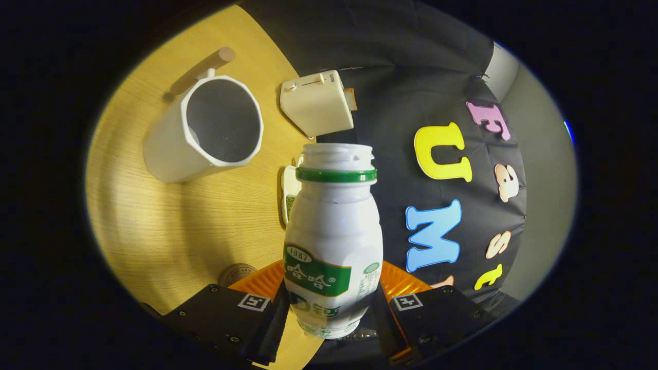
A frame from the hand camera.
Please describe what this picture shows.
A gripper is positioned around a white plastic bottle with green markings, with a white pitcher, a small cream toaster and colorful letters on the surfaces beyond it.
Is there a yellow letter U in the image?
Yes, there is.
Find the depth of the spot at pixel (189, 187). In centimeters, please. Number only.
17.2
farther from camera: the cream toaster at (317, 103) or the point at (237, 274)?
cream toaster
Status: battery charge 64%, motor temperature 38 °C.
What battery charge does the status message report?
The reported battery charge is 64%.
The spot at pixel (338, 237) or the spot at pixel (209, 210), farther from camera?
spot at pixel (209, 210)
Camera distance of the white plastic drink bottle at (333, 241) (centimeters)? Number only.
7.3
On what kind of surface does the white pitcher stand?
It stands on a light wooden surface.
